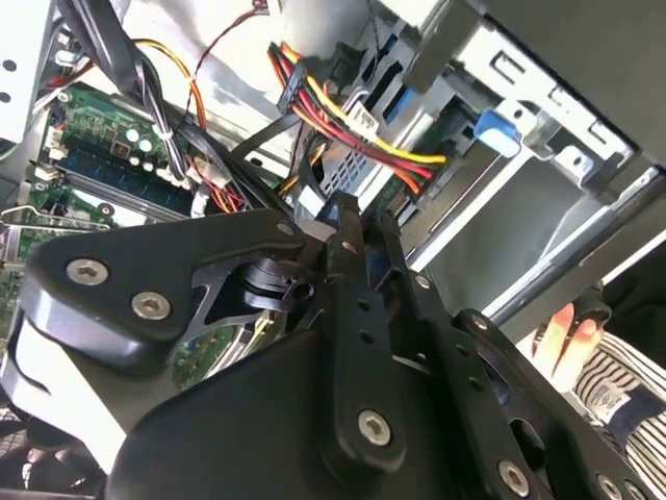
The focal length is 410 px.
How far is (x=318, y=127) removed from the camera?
0.516ft

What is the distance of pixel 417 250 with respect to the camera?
0.607ft

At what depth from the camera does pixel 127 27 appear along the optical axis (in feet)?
0.816

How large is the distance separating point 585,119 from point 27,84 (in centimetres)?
17.1

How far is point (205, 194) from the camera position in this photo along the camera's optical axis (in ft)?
0.791

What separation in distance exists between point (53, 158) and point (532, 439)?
11.45 inches

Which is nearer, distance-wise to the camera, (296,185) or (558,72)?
(558,72)

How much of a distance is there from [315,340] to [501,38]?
0.098 meters

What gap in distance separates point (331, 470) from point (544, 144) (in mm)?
148

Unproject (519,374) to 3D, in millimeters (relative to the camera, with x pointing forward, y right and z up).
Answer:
(100, 46, -31)

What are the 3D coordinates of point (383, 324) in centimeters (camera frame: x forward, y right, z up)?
(8.7, 1.1, -1.6)

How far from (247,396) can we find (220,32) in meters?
0.253

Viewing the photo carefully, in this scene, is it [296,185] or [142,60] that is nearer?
[142,60]

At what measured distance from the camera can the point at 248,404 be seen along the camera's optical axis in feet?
0.216

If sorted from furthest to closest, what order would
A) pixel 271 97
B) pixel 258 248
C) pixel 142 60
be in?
pixel 271 97, pixel 142 60, pixel 258 248

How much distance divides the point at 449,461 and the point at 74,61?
252 mm

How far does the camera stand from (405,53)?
0.197 meters

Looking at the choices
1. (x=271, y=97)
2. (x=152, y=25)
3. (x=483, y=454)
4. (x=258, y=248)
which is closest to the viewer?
(x=483, y=454)

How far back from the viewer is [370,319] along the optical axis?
0.087 m

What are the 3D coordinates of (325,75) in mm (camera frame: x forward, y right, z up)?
(271, -4, 114)

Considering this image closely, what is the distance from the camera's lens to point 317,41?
26.6cm

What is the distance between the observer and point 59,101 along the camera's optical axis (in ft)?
0.833

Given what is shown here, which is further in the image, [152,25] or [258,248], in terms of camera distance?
[152,25]
